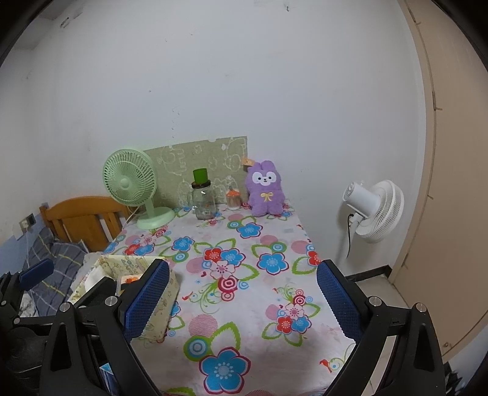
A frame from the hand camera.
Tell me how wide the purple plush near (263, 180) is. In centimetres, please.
12.4 centimetres
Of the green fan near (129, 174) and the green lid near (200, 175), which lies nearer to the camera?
The green fan
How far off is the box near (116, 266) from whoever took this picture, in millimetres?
367 millimetres
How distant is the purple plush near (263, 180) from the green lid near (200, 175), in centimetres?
22.7 centimetres
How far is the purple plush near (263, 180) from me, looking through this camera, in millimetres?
684 millimetres
